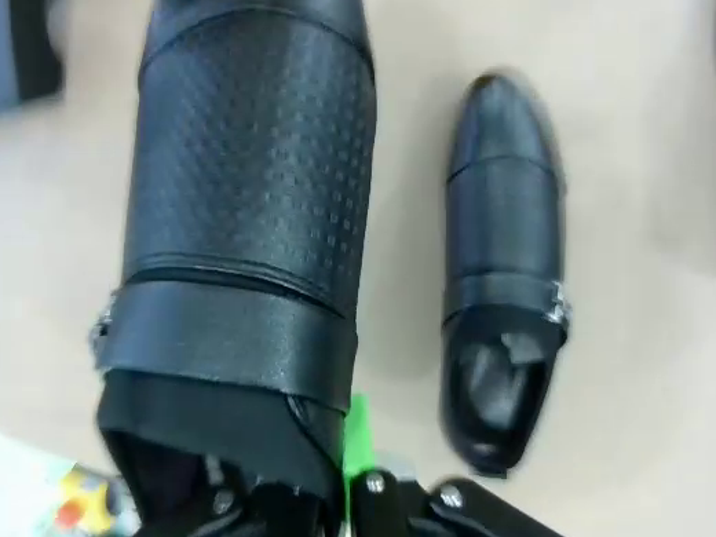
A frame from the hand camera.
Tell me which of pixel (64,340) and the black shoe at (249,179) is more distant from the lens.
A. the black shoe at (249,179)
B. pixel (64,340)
B

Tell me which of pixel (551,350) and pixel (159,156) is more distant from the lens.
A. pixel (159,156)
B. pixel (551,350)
B

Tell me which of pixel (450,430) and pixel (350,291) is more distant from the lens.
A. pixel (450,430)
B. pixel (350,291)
A

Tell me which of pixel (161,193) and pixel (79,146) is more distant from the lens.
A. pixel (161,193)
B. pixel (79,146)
B

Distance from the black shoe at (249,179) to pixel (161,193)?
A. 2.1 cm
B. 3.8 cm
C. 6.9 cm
A

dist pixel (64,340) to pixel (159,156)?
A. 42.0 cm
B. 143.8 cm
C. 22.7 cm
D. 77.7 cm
A

